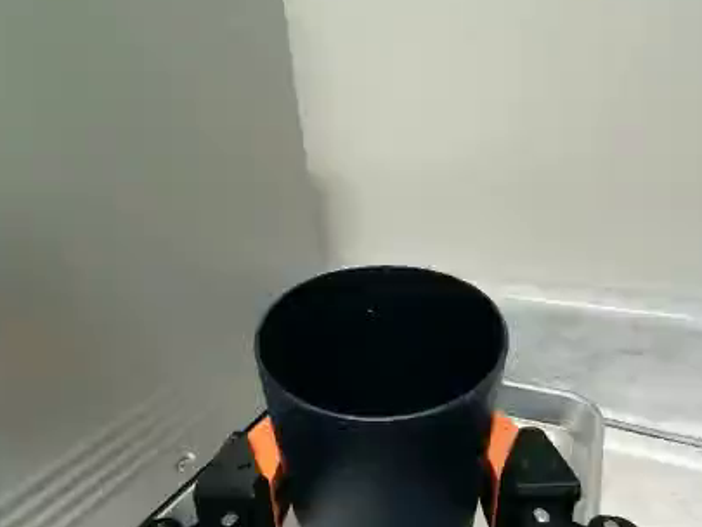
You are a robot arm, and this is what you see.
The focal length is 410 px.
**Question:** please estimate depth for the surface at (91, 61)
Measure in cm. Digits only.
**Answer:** 20.6

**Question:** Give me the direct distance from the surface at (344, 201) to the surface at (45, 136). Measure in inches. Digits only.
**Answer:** 10.3

